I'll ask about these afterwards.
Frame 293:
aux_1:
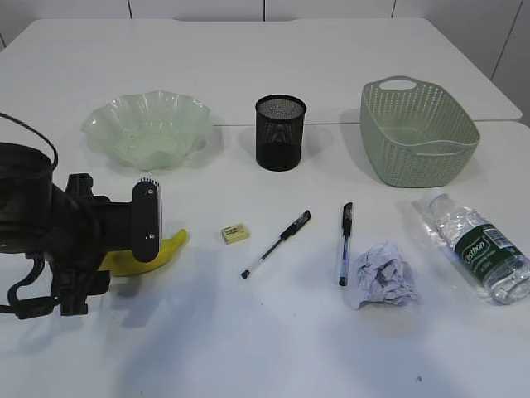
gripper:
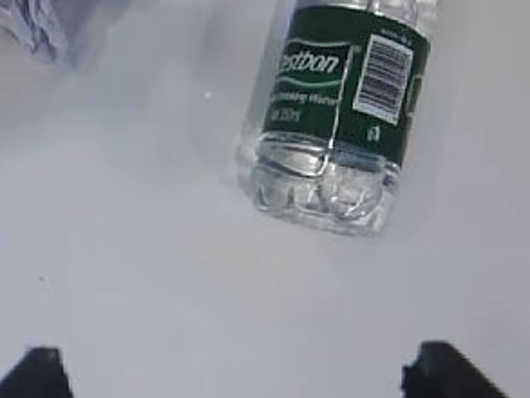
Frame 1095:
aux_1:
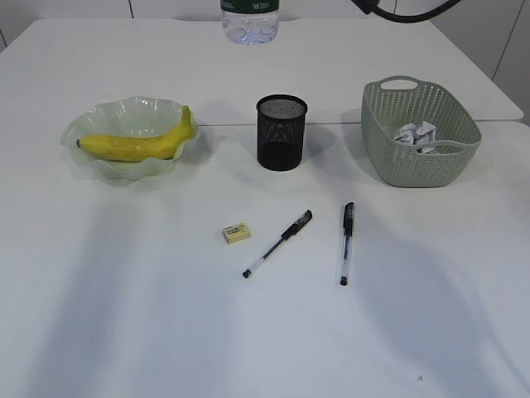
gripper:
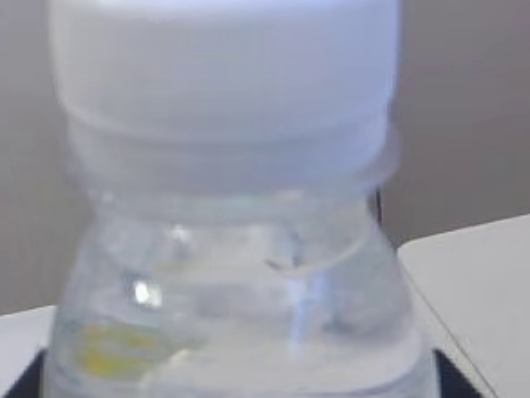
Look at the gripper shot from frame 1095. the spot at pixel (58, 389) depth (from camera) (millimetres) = 101
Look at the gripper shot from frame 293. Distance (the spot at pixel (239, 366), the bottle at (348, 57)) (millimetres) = 140
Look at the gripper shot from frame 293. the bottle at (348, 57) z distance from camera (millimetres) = 346
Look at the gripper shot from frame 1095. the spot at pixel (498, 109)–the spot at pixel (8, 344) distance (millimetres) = 883
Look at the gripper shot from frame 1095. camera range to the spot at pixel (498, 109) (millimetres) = 1398
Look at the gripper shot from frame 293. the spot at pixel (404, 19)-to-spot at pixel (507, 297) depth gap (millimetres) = 77
